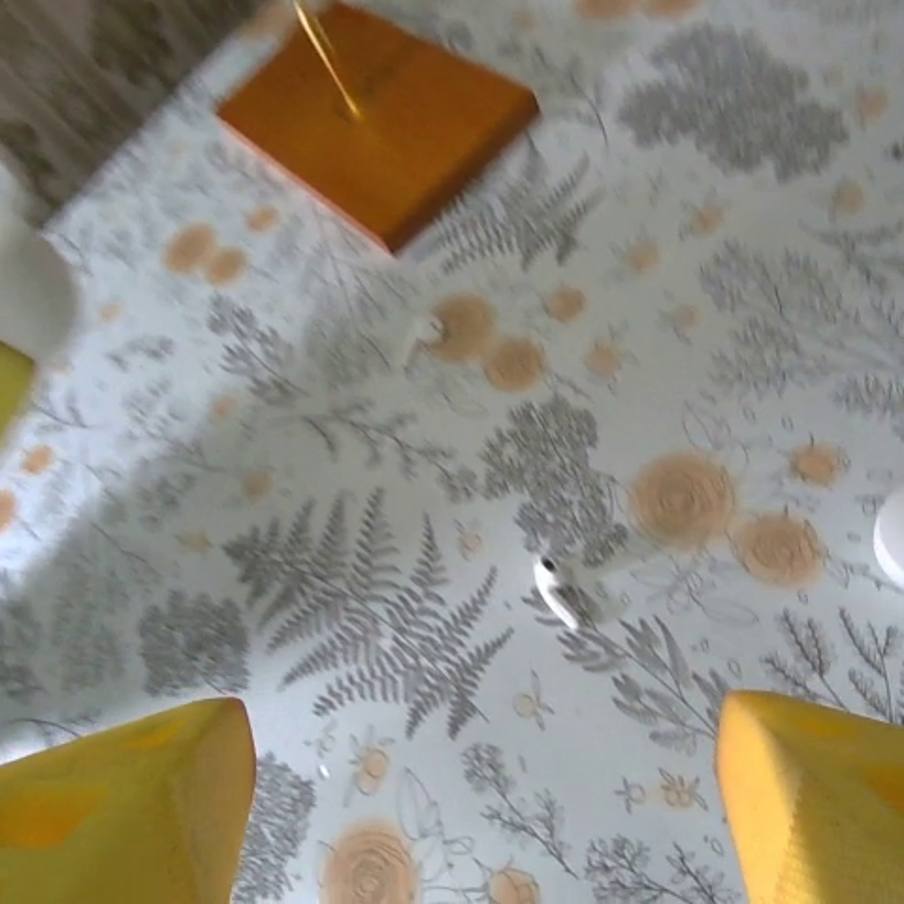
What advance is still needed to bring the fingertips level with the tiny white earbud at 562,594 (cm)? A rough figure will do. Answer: ~18 centimeters.
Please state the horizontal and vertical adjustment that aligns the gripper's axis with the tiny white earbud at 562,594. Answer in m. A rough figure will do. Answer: Right: 0.04 meters, down: 0.11 meters.
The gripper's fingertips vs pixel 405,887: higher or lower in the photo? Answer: Higher.
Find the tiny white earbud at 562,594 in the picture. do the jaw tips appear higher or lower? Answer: Lower.
